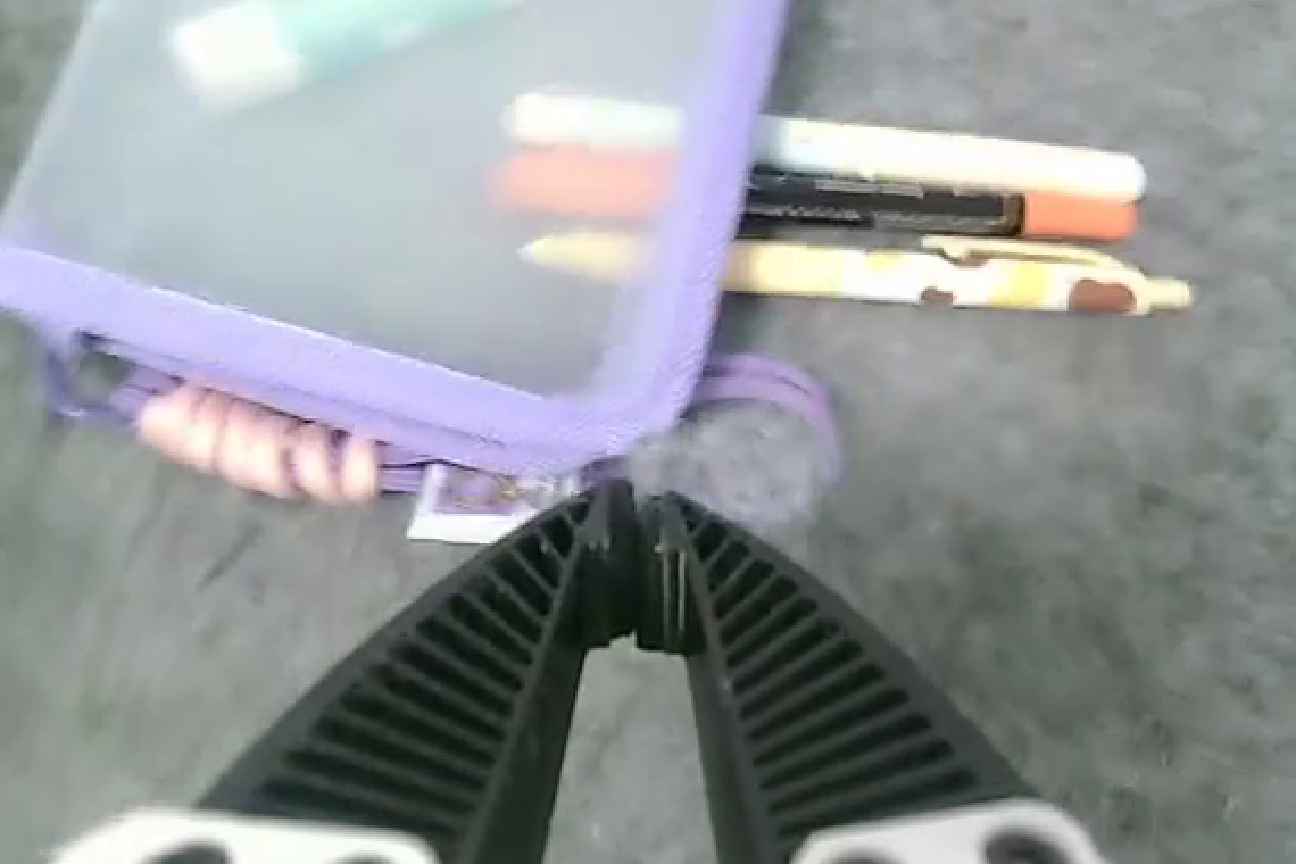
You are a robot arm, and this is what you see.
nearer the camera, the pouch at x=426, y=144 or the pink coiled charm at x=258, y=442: The pink coiled charm.
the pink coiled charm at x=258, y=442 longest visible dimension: 0.05 m.
